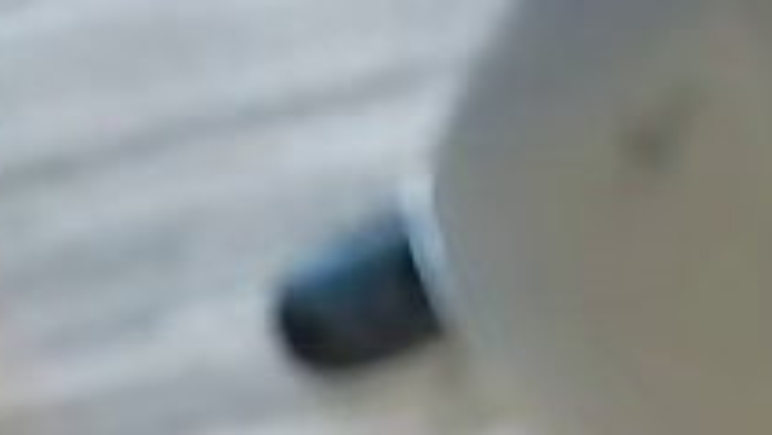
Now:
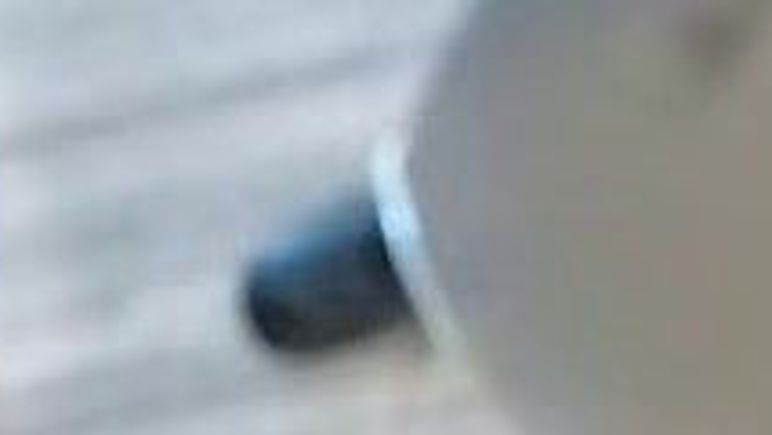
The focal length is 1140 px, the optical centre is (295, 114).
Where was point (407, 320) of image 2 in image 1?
[439, 340]
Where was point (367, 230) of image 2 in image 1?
[397, 249]
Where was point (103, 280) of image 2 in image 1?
[139, 298]
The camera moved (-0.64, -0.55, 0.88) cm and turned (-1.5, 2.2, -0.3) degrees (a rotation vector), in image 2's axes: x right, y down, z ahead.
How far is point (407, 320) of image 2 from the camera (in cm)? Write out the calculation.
Match in image 1: (439, 340)
Lens distortion: small
Corrected for the turn = (439, 340) rotated by (1.5, -2.2, 0.3) degrees = (393, 309)
Shift in x = 393 - 407 = -14 px
Pixels from centre = 393 - 295 = 98 px
Depth = (focal length * move right - pixels from centre * move ahead) / shift = (1140 * (-0.64) - 98 * 0.88) / (-14) = (-729.6 - 86.24) / (-14) = -815.84 / (-14) = 58.3 cm
